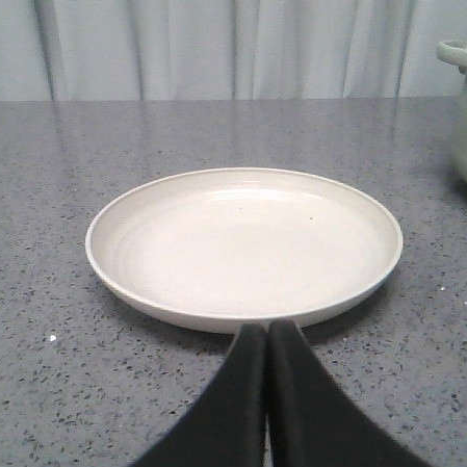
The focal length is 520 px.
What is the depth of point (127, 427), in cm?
22.1
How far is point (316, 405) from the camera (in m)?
0.082
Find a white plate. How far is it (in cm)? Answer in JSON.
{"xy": [210, 250], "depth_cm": 34.2}
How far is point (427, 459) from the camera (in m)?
0.210
